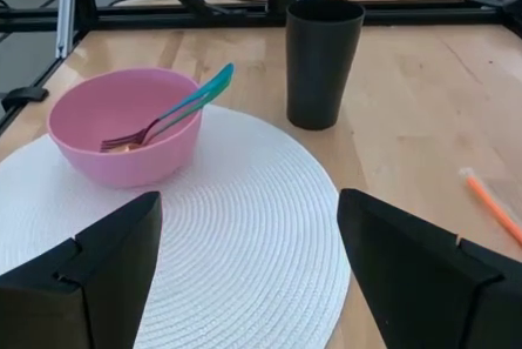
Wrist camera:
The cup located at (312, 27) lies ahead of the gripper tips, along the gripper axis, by 27.9 centimeters.
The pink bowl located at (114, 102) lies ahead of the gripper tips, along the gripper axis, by 30.5 centimeters.
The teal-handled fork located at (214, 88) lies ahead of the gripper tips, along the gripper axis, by 24.7 centimeters.
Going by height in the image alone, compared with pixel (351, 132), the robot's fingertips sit lower.
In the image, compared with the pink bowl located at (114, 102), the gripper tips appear lower.
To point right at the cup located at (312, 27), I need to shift 8.6 centimeters right and 2.8 centimeters up.
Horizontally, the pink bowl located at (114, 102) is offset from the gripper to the left.
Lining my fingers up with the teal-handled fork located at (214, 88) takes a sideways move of 0.8 centimeters left.
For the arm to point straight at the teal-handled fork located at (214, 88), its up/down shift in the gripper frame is 2.4 centimeters down.
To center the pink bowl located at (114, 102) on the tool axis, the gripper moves 11.6 centimeters left and 5.3 centimeters down.
